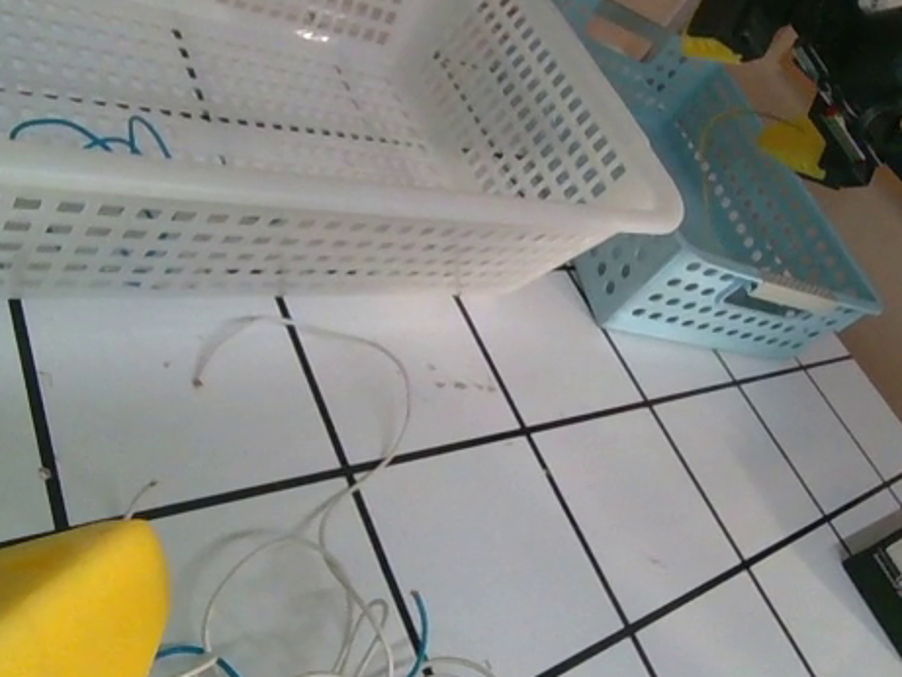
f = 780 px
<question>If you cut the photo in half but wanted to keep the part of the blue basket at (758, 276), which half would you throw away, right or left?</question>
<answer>left</answer>
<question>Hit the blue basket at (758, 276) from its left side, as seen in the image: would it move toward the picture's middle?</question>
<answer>no</answer>
